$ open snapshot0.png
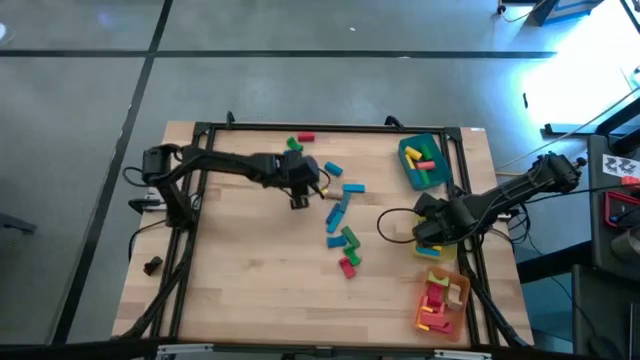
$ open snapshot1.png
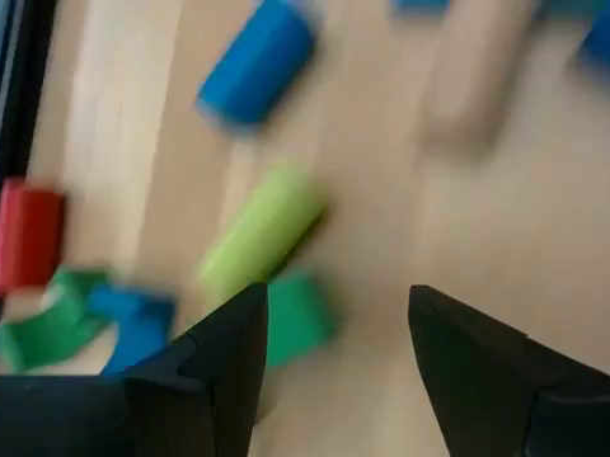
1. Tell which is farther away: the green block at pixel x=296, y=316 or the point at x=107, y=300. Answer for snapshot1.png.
The point at x=107, y=300
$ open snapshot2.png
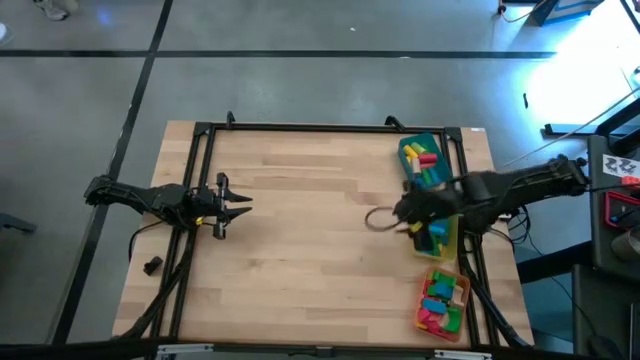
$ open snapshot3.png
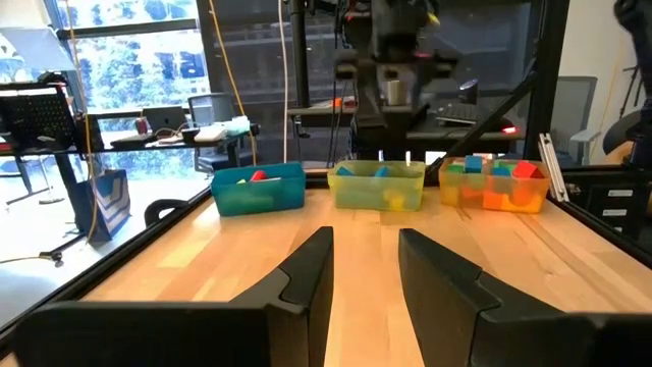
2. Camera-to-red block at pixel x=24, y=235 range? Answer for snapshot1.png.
22.0cm
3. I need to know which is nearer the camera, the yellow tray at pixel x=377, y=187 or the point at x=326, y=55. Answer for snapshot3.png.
The yellow tray at pixel x=377, y=187
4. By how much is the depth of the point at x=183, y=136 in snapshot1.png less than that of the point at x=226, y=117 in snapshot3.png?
304.4cm
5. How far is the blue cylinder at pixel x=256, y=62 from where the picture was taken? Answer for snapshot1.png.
17.6cm
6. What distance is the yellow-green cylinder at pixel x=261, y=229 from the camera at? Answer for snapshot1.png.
16.7cm
